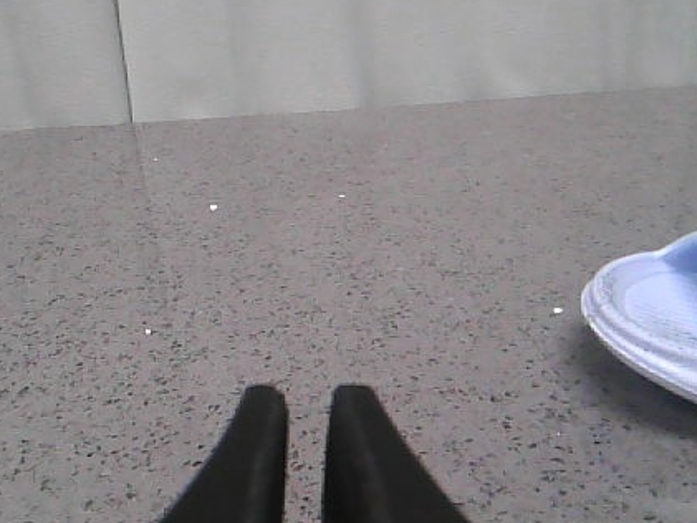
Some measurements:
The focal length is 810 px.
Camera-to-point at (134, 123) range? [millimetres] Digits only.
617
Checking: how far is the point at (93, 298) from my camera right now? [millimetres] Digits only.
361
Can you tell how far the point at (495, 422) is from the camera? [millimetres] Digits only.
268
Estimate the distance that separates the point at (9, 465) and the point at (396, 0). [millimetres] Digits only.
444
